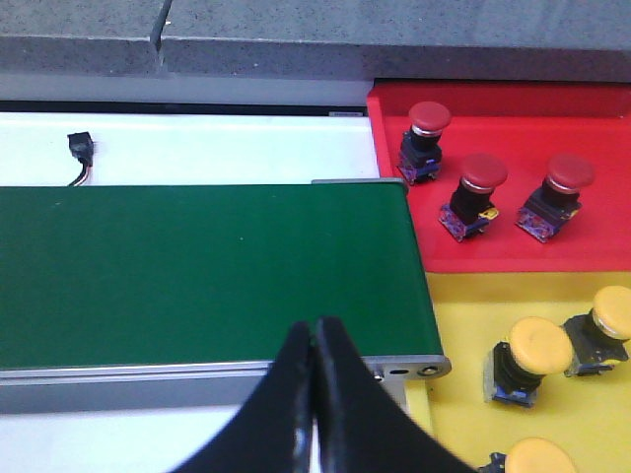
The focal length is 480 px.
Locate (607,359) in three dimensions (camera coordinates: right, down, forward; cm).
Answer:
(20.2, 9.2, 33.5)

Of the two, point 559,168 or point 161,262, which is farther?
point 559,168

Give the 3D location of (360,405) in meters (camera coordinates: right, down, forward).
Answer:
(0.008, 0.028, 0.077)

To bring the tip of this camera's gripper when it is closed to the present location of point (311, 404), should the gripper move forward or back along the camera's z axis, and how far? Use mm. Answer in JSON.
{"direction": "back", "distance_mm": 34}

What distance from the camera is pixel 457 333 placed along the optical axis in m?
0.386

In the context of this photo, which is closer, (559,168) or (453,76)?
(559,168)

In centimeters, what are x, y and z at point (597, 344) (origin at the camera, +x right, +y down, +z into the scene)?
(19.5, 8.2, 33.5)

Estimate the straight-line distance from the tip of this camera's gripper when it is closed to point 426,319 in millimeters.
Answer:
216

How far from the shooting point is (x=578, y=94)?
535 millimetres

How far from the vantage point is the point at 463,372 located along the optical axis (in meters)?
0.365

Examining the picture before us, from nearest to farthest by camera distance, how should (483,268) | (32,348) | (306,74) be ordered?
(32,348), (483,268), (306,74)

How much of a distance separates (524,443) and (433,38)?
37.7 centimetres

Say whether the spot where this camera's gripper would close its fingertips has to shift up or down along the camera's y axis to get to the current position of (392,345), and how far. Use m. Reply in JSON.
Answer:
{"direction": "down", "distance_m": 0.044}

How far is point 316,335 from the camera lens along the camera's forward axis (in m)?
0.103

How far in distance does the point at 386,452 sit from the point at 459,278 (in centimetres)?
34.2

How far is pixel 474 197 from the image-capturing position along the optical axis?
0.404 meters

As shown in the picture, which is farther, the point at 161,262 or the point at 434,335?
the point at 161,262

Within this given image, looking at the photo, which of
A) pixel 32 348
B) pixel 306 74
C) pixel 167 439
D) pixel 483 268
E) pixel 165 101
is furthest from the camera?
pixel 165 101

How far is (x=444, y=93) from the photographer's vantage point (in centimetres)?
53.1

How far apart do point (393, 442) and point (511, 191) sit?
46.3 cm

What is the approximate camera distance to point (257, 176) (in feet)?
1.610

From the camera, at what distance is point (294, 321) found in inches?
12.40

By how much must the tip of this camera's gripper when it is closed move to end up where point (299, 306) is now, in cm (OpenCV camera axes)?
(-1.2, 2.2, 20.5)

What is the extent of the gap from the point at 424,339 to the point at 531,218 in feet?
0.646

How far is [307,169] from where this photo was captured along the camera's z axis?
50.0 centimetres

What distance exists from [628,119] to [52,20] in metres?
0.627

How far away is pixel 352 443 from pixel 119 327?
27.5 cm
